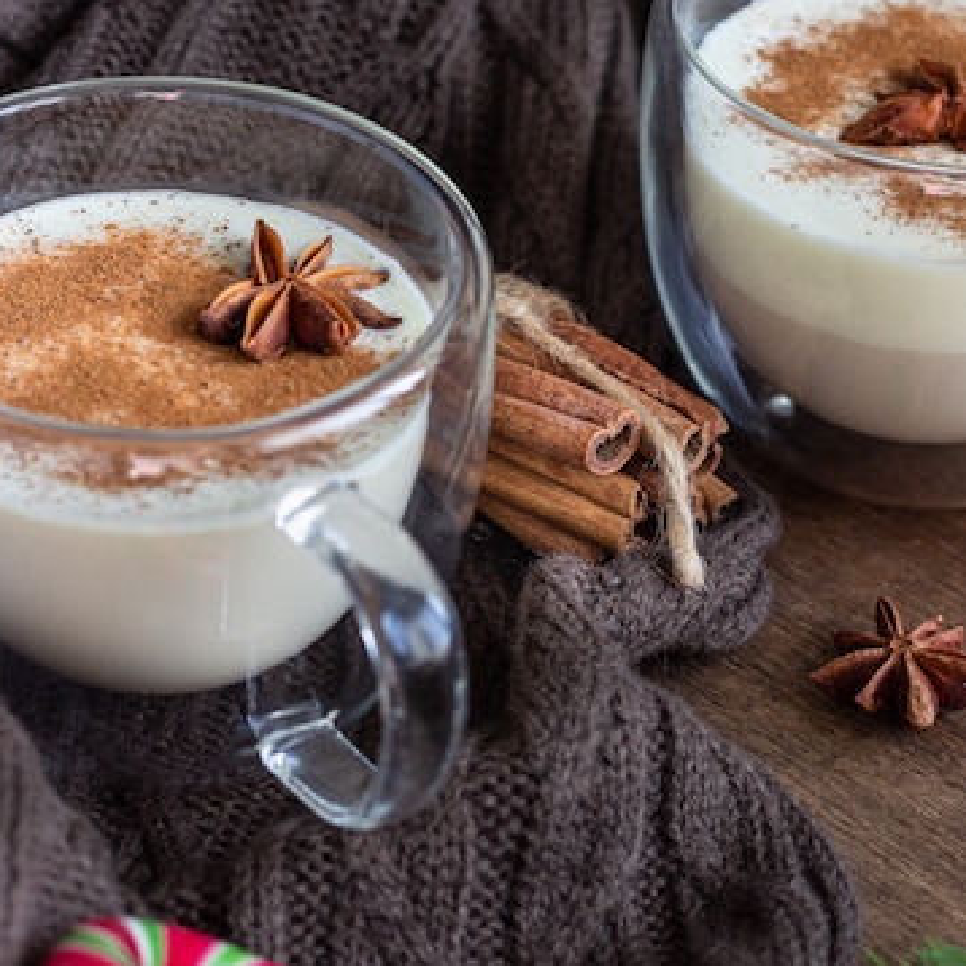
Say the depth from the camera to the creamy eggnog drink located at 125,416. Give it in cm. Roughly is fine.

46 cm

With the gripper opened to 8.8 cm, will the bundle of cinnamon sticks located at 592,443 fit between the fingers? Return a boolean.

True

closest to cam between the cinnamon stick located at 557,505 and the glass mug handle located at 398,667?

The glass mug handle

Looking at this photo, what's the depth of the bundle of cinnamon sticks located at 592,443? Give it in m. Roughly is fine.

0.51 m

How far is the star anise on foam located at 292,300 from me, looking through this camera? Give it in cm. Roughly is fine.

47 cm

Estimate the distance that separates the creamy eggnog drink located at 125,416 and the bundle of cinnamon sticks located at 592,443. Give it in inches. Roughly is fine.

3 in

